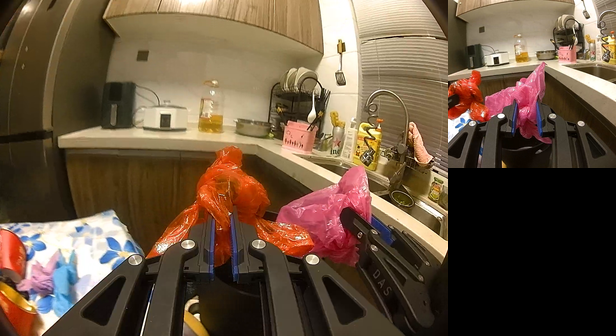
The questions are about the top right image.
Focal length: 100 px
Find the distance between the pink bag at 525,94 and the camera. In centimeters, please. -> 12 cm.
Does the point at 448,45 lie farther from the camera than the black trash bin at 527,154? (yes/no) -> Yes.
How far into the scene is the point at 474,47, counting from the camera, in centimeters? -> 94 cm.
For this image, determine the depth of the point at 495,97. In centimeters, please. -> 14 cm.
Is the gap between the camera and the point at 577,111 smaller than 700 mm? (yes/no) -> Yes.
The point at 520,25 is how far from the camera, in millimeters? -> 1118 mm.
